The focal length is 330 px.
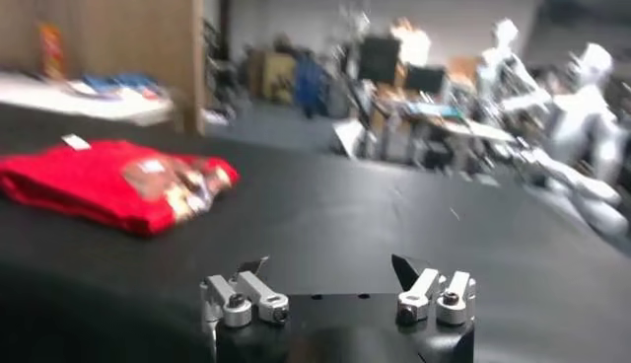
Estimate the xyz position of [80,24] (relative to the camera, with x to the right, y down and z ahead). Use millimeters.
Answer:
(-1136, -779, 1539)

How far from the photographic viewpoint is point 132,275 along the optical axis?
0.353m

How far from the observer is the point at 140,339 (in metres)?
0.274

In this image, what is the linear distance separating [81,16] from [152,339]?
6.046 ft

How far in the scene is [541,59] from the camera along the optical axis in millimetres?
4923

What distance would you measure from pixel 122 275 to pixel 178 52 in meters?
1.514

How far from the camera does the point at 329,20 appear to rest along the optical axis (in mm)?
5399

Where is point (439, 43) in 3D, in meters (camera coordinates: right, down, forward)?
(1.923, -2.262, 5.104)

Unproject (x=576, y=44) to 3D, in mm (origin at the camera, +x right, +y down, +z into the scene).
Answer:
(3815, -2095, 4743)

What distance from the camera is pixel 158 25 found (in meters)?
1.541

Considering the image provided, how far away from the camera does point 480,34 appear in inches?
196.16

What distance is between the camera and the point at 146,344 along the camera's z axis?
0.270 metres

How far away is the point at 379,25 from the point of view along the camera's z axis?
522.6 cm

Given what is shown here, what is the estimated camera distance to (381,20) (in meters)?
5.208
